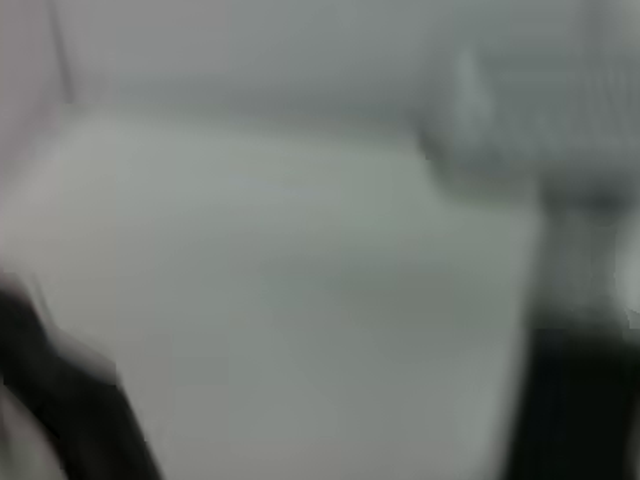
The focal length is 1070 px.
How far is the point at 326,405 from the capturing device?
60.7 cm

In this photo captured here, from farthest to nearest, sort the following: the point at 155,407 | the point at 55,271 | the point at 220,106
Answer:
1. the point at 220,106
2. the point at 55,271
3. the point at 155,407

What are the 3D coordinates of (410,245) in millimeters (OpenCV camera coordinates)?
(62, 4, 735)

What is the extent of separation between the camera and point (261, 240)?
743mm

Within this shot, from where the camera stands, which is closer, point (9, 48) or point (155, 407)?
point (155, 407)

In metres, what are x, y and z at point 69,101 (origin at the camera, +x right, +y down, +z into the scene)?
(-0.202, -0.113, 0.865)

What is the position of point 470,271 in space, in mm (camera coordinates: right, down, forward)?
(99, 21, 709)

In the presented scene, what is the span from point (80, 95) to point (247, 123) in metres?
0.139

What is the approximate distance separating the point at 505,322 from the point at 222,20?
31.5 cm

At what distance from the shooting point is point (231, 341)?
654 millimetres

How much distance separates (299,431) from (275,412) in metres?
0.020

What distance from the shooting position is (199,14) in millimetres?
798

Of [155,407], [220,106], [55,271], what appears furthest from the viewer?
[220,106]

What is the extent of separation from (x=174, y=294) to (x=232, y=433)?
13.3 cm

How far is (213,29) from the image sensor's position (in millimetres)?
802

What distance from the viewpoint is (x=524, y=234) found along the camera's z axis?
743 millimetres

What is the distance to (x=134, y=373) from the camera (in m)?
0.631

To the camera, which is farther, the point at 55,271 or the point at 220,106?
the point at 220,106

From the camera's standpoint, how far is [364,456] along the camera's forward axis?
1.884ft

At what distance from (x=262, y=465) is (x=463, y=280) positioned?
20.2cm

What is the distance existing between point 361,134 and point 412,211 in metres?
0.091

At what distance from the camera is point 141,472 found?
496mm

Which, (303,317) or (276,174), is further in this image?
(276,174)
